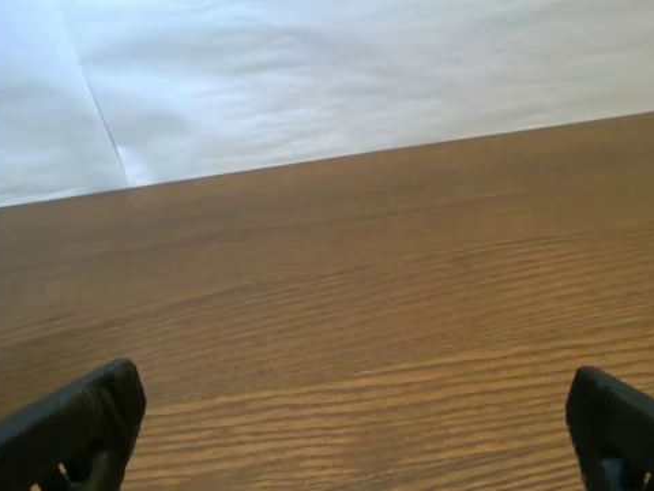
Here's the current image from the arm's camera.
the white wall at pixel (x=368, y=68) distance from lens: 56.6 cm.
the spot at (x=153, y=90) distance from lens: 56.1 cm.
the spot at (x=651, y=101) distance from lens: 62.3 cm.
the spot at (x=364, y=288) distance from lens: 38.4 cm.
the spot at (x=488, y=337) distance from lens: 31.9 cm.
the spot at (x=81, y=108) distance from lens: 56.7 cm.
